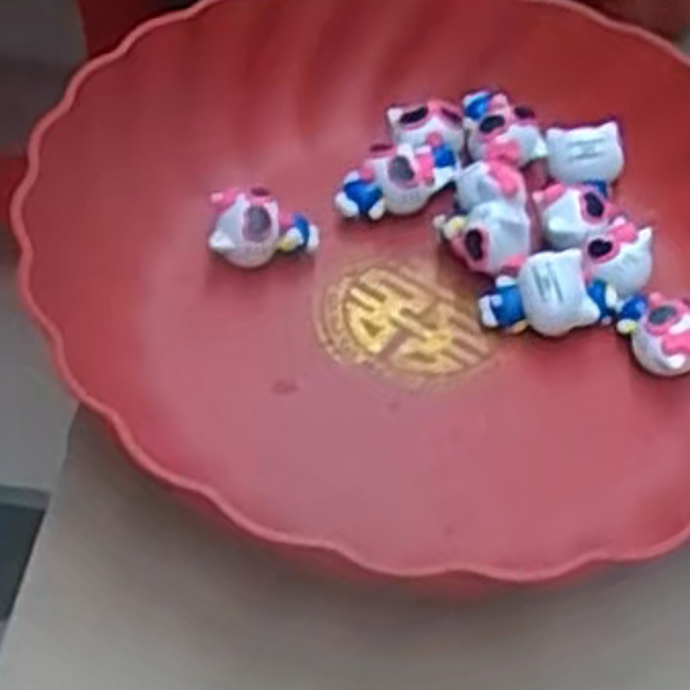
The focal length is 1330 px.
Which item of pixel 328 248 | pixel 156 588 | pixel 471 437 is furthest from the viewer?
pixel 328 248

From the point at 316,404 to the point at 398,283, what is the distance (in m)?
0.06

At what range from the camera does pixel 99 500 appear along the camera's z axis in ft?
1.18

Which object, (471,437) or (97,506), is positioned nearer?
(97,506)

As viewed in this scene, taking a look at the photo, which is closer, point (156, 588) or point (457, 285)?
point (156, 588)

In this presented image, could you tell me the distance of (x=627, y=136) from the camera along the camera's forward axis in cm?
46.8

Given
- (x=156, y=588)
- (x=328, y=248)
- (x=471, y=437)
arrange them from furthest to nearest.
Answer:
(x=328, y=248) > (x=471, y=437) > (x=156, y=588)

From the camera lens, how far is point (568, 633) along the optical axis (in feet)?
1.17

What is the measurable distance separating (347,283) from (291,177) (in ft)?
0.18

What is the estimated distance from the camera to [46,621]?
13.40 inches

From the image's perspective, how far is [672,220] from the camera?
1.521 ft

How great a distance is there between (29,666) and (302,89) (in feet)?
0.75

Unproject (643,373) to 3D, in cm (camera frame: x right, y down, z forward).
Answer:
(9.4, 0.9, 41.6)

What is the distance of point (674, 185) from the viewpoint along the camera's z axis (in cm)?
46.5

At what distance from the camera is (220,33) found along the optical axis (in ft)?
1.50

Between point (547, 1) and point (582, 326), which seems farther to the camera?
point (547, 1)

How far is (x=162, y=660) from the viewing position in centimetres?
33.7

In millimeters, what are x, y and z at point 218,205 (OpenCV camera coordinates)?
(-41, -46, 437)

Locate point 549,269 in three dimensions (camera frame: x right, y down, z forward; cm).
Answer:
(6.5, -2.4, 41.7)

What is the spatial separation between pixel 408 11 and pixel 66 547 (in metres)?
0.23

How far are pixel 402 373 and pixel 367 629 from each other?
3.69 inches

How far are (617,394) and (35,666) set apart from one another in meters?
0.19

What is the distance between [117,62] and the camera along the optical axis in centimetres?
43.2
